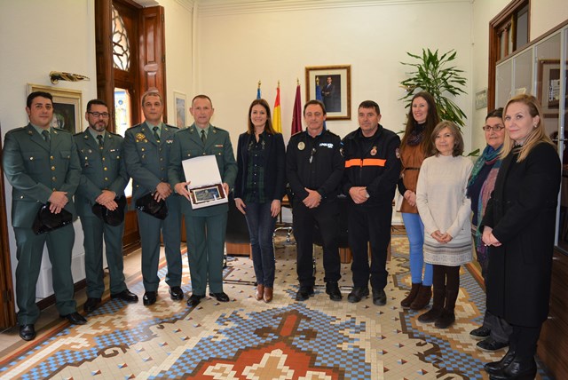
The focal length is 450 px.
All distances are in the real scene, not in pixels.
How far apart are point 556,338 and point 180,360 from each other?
2058 mm

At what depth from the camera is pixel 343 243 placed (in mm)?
4332

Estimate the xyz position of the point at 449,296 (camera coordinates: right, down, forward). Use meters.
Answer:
(1.13, 0.73, 3.04)

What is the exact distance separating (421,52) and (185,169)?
4312 mm

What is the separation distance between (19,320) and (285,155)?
85.6 inches

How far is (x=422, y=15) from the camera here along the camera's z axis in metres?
6.17

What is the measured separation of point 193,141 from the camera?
3.38m

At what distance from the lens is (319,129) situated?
11.1ft

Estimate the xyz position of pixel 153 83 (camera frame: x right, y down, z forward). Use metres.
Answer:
(-1.63, -1.33, 5.53)

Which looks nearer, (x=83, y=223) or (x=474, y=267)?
(x=83, y=223)

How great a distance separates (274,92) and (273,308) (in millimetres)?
4014

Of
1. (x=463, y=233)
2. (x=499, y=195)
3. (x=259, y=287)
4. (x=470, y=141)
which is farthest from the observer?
(x=470, y=141)

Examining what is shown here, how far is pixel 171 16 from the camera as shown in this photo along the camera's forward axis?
5.91 m

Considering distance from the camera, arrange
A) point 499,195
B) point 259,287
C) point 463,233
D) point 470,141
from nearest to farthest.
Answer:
point 499,195
point 463,233
point 259,287
point 470,141

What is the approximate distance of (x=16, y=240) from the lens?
117 inches

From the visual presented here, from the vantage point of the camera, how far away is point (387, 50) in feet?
20.6

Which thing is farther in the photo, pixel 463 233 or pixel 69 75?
pixel 69 75

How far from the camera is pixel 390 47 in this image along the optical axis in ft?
20.6

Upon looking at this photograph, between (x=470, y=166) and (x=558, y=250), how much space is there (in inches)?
28.5

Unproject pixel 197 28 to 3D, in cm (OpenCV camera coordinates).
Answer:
(-130, -242, 670)

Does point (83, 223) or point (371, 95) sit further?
point (371, 95)

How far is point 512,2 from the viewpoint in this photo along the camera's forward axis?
4375 millimetres

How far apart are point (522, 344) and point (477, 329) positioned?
2.18 feet
